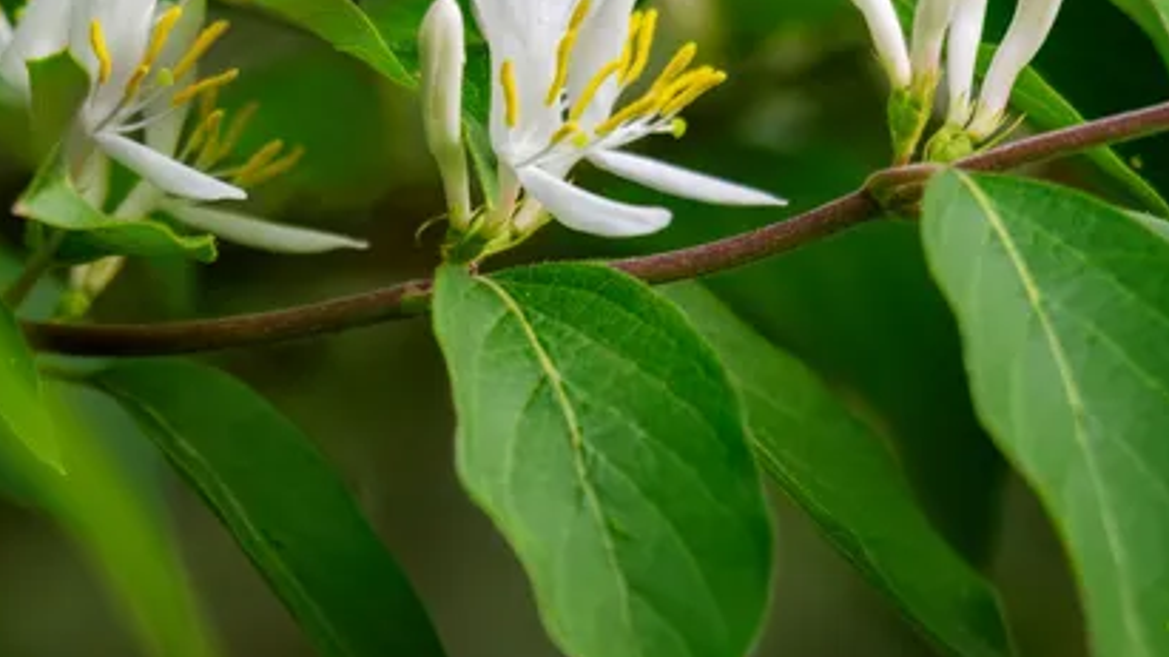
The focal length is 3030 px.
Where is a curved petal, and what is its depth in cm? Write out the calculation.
Position in the image: (257, 231)
Edge pixels: (160, 209), (362, 248)
Size in pixels = √((362 − 160)² + (248 − 209)²) = 206 px
Actual size ≈ 1.3 cm
Depth = focal length × actual size / size in pixels = 3030 × 1.3 / 206 = 19.1 cm
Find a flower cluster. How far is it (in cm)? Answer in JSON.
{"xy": [137, 44], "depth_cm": 18.2}
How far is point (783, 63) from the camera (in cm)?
29.2
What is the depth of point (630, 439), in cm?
16.1
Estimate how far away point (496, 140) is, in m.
0.174
